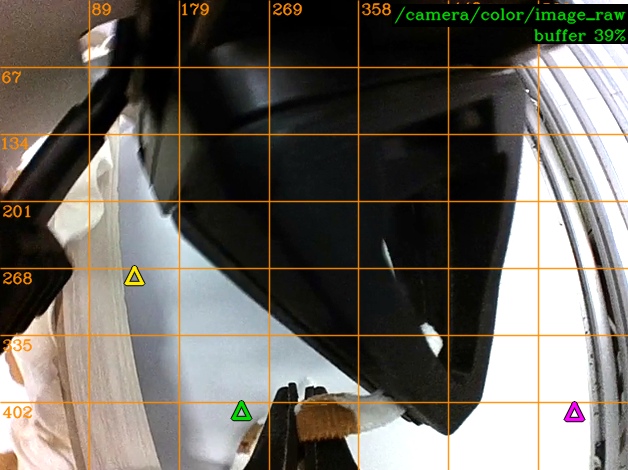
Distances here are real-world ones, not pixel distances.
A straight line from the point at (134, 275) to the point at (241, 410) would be 184 mm long.
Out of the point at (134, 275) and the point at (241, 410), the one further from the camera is the point at (134, 275).
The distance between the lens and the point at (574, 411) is 138 mm.
